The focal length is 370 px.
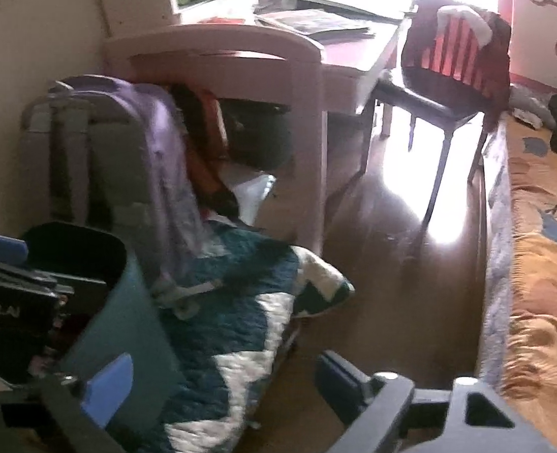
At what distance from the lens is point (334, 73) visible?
0.622m

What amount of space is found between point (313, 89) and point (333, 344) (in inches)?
27.75

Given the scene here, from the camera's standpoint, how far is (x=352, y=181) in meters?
1.592

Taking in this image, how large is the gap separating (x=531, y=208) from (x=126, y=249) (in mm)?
953

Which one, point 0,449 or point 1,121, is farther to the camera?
point 1,121

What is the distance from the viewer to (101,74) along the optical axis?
0.765m

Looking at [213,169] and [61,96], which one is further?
[213,169]

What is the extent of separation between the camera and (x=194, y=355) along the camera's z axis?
61.2cm

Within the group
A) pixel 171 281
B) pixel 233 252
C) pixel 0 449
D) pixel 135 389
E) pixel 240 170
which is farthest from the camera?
pixel 240 170

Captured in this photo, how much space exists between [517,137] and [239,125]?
0.944m

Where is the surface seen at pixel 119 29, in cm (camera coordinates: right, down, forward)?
(-34.0, -46.0, 72.9)

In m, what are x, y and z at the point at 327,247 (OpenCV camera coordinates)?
(0.170, 0.071, 1.320)

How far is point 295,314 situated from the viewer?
0.877 m

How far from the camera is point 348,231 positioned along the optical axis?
4.523ft

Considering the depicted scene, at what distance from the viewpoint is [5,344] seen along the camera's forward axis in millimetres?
417

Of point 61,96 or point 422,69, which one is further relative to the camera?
point 422,69

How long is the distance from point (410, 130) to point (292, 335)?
1.222 m

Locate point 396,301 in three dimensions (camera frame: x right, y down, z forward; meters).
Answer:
(0.378, 0.225, 1.146)

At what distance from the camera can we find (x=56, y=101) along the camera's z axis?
20.33 inches

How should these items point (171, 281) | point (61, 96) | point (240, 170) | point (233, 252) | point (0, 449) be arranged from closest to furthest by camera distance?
point (0, 449) < point (61, 96) < point (171, 281) < point (233, 252) < point (240, 170)

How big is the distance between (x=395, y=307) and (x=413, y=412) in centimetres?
111.7

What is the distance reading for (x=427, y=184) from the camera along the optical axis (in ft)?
5.167

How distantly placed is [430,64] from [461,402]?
1703 mm
